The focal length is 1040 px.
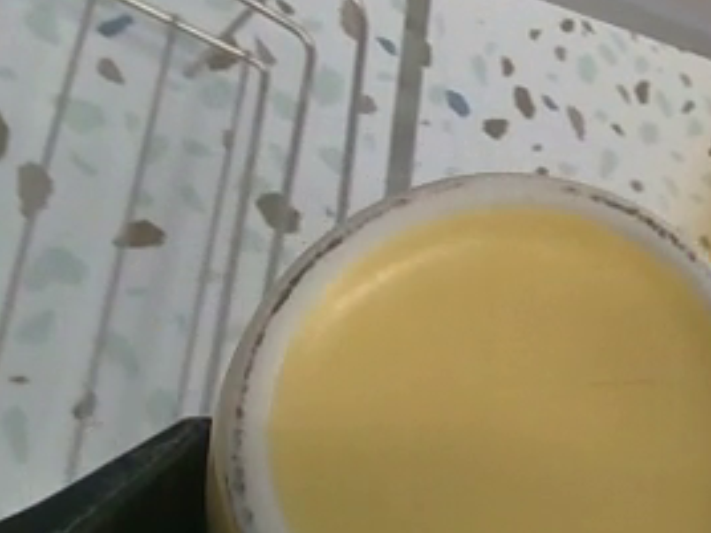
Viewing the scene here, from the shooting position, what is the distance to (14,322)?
0.370 meters

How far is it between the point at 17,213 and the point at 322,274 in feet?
0.959

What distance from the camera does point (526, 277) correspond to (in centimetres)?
11.0

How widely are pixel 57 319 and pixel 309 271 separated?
28.3 centimetres

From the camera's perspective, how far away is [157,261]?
406mm

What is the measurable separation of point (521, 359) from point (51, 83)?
1.083 ft

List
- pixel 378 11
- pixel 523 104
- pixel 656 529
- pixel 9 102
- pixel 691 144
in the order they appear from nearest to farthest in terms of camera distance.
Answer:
pixel 656 529 → pixel 9 102 → pixel 378 11 → pixel 523 104 → pixel 691 144

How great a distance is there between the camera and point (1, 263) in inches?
14.70

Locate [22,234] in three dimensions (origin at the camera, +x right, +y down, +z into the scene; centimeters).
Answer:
(-11.1, -1.1, 38.0)

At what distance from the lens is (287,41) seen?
472 mm

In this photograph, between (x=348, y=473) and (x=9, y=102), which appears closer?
(x=348, y=473)

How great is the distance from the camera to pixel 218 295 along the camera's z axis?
1.368 feet

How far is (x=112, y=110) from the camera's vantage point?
0.413 metres

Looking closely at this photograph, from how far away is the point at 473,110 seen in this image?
52.8 cm

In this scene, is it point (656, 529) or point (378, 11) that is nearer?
point (656, 529)

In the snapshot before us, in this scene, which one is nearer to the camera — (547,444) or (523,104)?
(547,444)

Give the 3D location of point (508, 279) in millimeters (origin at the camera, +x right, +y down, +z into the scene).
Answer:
(16, 1, 110)

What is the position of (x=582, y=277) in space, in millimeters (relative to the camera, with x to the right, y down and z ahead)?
(24, 1, 109)

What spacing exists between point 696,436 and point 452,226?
0.034 meters

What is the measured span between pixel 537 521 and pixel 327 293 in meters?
0.032

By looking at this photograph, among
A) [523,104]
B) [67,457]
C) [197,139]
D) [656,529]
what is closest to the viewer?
[656,529]

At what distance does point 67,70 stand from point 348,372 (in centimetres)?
32.9

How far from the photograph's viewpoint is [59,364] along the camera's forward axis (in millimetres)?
374
